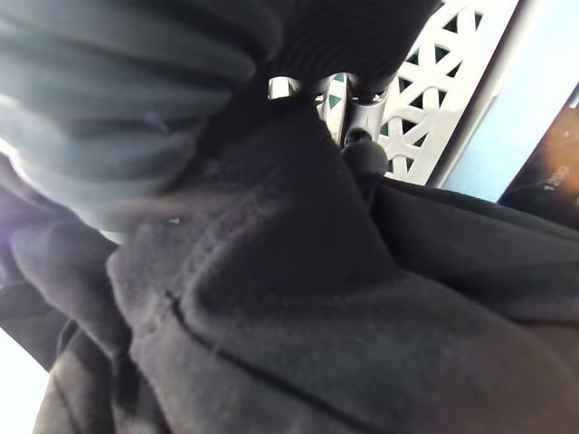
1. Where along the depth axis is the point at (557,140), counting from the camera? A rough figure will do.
Somewhere near 13 cm.
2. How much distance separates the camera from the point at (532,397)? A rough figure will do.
About 6 cm from the camera.
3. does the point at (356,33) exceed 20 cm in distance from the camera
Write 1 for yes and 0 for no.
0
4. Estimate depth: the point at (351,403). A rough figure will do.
Somewhere near 6 cm.
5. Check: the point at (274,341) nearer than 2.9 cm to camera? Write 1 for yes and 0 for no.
0
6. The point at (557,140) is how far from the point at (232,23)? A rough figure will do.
Just about 15 cm.
